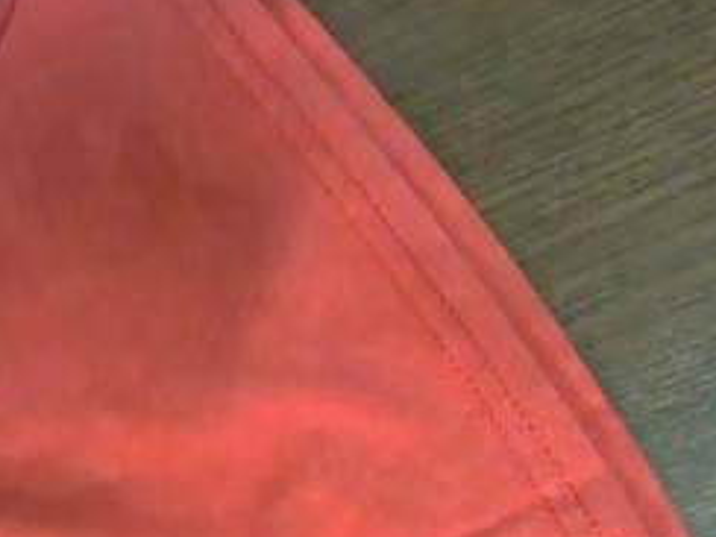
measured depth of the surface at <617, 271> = 199 mm.
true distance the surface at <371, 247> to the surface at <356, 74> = 37 mm.
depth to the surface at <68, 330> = 210 mm.
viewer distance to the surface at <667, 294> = 197 mm.
